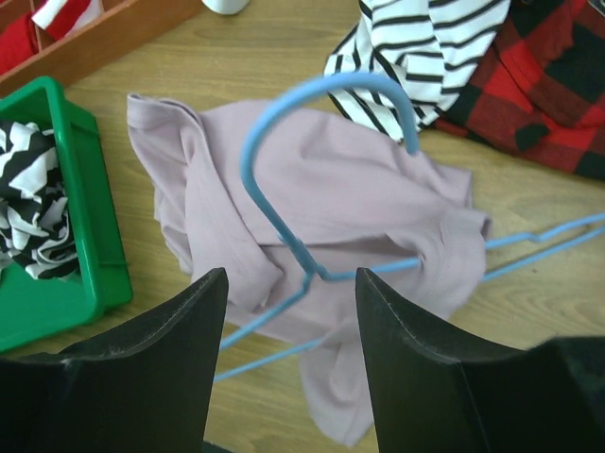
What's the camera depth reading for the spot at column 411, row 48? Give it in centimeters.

The spot at column 411, row 48 sits about 27.0 centimeters away.

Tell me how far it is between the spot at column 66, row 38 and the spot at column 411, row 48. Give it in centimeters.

Straight line: 34.8 centimeters.

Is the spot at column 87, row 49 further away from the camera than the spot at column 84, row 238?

Yes

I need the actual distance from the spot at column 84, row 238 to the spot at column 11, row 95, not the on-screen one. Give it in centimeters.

Approximately 18.1 centimeters.

